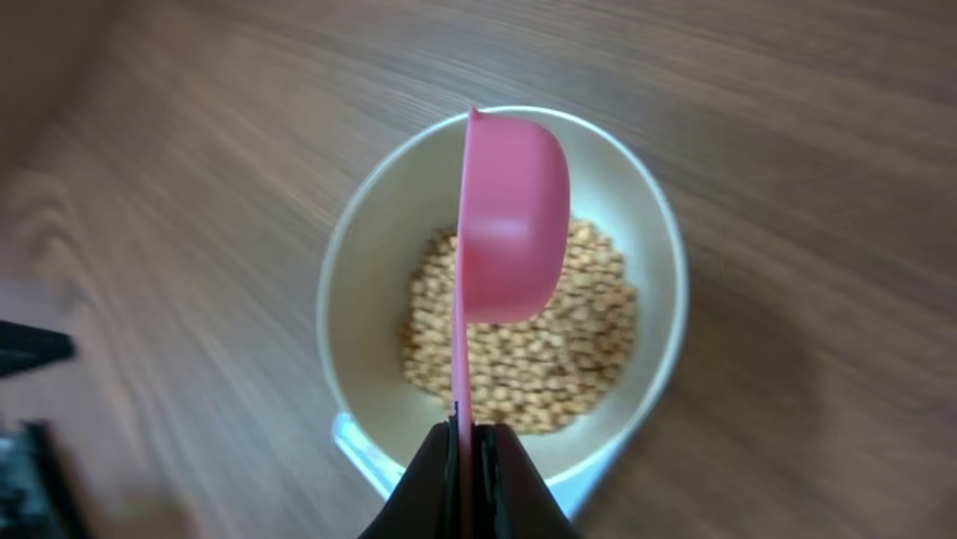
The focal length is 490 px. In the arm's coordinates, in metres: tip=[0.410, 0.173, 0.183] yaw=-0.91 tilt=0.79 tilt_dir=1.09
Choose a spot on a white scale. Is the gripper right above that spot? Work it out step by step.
White scale: pixel (364, 461)
Spot straight below the gripper: (472, 446)
Gap right in the image: about -0.157 m
Gap up in the image: about -0.027 m
Image right, in the arm's axes = (cos(yaw), sin(yaw)) = (cos(-0.91), sin(-0.91)) = (0.614, -0.790)
Image up, in the arm's axes = (-sin(yaw), cos(yaw)) = (0.790, 0.614)
Move = gap right * image right + gap up * image up = -0.157 * (0.614, -0.790) + (-0.027) * (0.790, 0.614) = (-0.118, 0.107) m
Target = tip + move = (0.410, 0.173) + (-0.118, 0.107) = (0.292, 0.280) m
Length of the move = sqrt((-0.118)^2 + 0.107^2) = 0.159 m
Lined up (within 0.02 m)? 0.159 >= 0.02, so no
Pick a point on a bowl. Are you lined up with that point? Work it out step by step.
Bowl: pixel (404, 204)
Spot straight below the gripper: (472, 446)
Gap right in the image: about -0.090 m
Gap up in the image: about 0.111 m
Image right, in the arm's axes = (cos(yaw), sin(yaw)) = (cos(-0.91), sin(-0.91)) = (0.614, -0.790)
Image up, in the arm's axes = (-sin(yaw), cos(yaw)) = (0.790, 0.614)
Move = gap right * image right + gap up * image up = -0.090 * (0.614, -0.790) + 0.111 * (0.790, 0.614) = (0.032, 0.139) m
Target = tip + move = (0.410, 0.173) + (0.032, 0.139) = (0.442, 0.312) m
Length of the move = sqrt(0.032^2 + 0.139^2) = 0.143 m
Lined up (within 0.02 m)? 0.143 >= 0.02, so no
